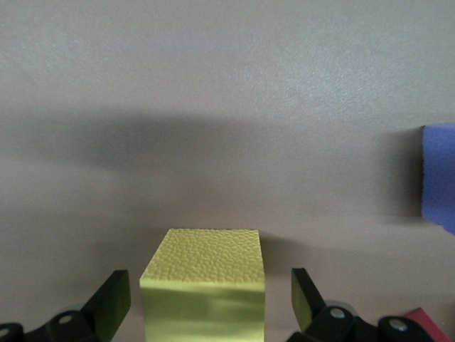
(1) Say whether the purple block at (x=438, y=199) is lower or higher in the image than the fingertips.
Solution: Higher.
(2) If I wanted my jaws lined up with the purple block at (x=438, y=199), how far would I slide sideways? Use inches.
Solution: right: 5.2
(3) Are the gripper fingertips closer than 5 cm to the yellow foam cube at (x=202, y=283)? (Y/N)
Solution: Y.
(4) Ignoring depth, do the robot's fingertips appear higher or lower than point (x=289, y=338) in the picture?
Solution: Higher.
